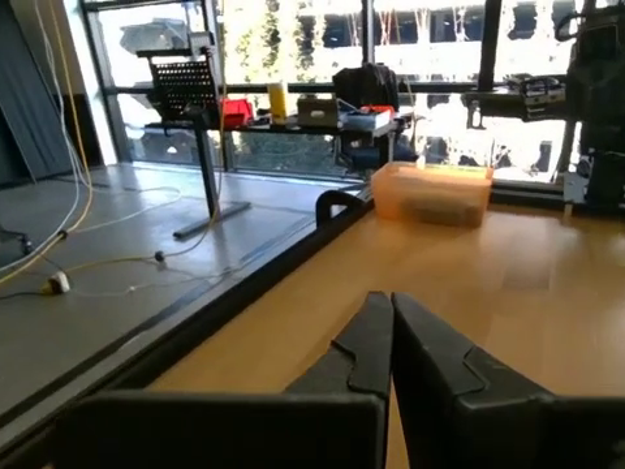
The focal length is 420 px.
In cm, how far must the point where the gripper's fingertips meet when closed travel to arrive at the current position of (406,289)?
37.3

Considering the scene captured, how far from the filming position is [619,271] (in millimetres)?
473

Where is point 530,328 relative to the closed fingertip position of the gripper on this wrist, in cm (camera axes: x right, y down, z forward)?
(18.7, 7.0, 27.3)

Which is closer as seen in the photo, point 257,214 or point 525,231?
point 525,231

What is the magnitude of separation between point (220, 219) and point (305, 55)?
141.3cm

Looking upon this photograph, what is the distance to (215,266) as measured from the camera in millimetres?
2425

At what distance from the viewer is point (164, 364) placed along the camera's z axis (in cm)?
37.5

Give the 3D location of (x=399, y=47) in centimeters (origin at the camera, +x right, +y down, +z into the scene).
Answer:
(62.4, -134.2, 298.5)

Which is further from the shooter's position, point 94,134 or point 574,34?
point 94,134

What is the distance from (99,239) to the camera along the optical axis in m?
2.87

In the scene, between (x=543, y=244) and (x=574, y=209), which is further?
(x=574, y=209)

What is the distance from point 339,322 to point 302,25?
3226 mm

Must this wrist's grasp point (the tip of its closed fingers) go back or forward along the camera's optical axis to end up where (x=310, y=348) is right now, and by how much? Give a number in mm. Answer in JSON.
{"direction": "forward", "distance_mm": 281}

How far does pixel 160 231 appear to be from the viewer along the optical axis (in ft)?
9.68

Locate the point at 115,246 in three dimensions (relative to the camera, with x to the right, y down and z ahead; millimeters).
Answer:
(-1226, 78, 2749)

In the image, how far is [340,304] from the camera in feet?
1.49

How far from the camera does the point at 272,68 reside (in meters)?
3.41

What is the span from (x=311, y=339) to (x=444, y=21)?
9.830 feet

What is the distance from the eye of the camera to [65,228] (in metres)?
3.04

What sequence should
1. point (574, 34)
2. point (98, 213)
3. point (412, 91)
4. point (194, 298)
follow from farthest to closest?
point (98, 213)
point (412, 91)
point (194, 298)
point (574, 34)

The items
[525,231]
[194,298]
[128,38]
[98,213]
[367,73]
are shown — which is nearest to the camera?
[525,231]

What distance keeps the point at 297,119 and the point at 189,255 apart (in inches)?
40.72

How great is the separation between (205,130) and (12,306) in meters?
1.30

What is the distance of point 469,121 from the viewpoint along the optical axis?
1.23 meters

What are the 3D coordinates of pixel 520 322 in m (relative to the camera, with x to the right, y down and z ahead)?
(0.202, 0.086, 0.391)

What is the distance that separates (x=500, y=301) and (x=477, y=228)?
220mm

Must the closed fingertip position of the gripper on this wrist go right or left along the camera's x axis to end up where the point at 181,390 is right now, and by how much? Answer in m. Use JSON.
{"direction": "left", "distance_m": 0.124}
